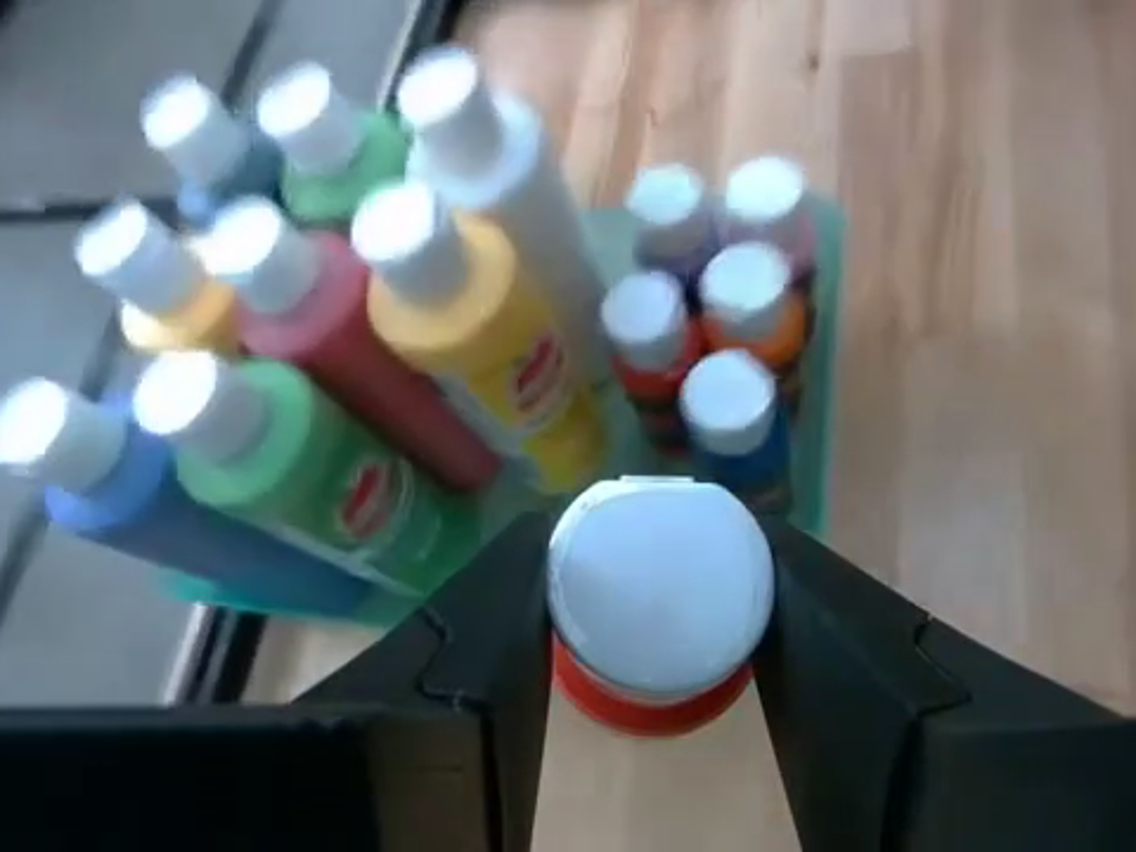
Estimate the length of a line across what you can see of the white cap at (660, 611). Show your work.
Real span ≈ 2.6 cm
Edge pixels: (660, 479), (660, 701)
Span in the image = 701 - 479 = 222 px
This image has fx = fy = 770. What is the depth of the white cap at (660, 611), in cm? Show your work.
Distance from the camera = focal length × real span / span in the image = 770 × 2.6 / 222 = 9.0 cm
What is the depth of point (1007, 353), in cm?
32.2
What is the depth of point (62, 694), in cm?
139.6
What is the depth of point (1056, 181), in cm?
34.7
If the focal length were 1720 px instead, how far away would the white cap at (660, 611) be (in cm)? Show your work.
Distance from the camera = focal length × real span / span in the image = 1720 × 2.6 / 222 = 20.1 cm
